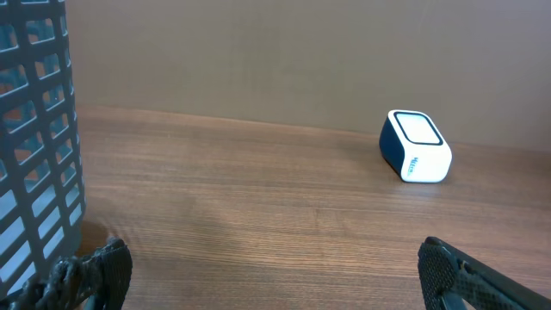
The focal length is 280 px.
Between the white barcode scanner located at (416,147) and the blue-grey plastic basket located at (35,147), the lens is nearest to the blue-grey plastic basket.
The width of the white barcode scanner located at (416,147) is 0.116 m.
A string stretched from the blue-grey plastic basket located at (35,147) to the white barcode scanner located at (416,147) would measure 0.477 m.
